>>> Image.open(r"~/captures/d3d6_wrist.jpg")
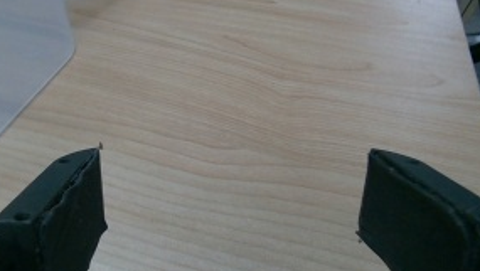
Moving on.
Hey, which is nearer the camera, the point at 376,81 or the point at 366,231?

That would be the point at 366,231.

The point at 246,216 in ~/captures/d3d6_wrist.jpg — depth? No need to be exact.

Maybe 16 cm.

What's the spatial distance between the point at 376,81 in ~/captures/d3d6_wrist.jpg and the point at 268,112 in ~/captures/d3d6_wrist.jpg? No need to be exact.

About 8 cm apart.

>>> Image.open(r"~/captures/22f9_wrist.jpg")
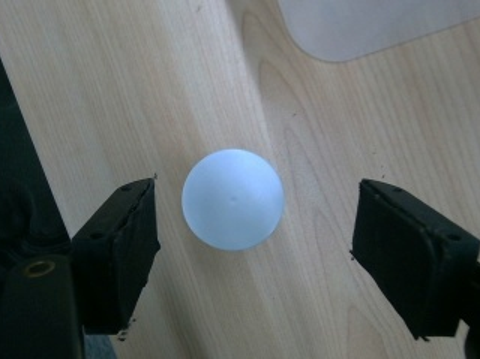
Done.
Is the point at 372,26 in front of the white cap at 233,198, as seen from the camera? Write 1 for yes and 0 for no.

0

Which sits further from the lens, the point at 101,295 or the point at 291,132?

My answer is the point at 291,132.

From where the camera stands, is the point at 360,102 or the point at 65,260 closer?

That would be the point at 65,260.

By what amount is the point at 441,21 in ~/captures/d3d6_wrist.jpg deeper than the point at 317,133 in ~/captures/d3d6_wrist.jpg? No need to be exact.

The point at 441,21 in ~/captures/d3d6_wrist.jpg is farther by 9 cm.

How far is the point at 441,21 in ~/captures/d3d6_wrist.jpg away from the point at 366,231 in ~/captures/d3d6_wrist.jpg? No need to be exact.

Close to 25 cm.

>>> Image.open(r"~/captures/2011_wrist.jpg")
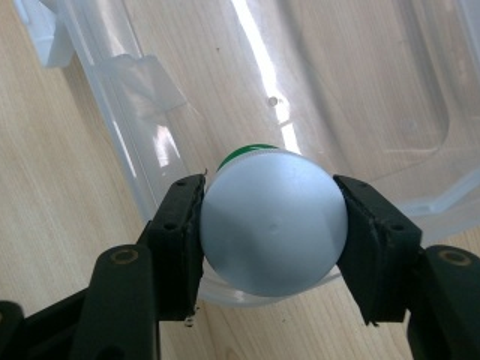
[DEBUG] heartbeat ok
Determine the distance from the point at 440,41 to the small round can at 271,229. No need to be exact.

That's roughly 21 cm.

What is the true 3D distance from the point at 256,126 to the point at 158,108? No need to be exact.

That's roughly 6 cm.

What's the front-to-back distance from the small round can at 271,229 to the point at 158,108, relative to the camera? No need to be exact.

That's about 13 cm.

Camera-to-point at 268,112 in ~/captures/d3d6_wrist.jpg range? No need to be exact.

It's roughly 21 cm from the lens.

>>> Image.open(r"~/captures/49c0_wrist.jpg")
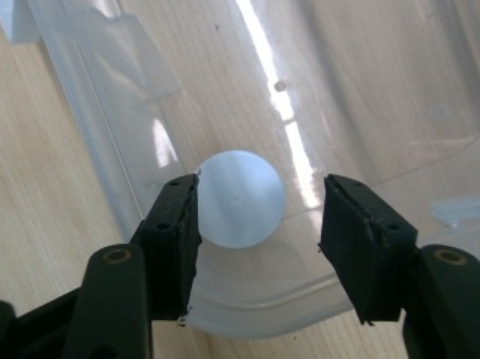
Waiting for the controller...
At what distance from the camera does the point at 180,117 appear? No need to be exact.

Roughly 18 cm.

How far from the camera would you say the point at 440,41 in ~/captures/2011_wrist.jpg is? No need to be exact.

That's 21 cm.

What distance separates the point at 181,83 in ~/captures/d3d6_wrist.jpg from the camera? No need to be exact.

Close to 22 cm.

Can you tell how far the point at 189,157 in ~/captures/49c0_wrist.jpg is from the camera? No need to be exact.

The camera is 19 cm from the point at 189,157 in ~/captures/49c0_wrist.jpg.

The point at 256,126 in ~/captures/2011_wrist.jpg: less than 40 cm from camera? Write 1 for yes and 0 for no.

1

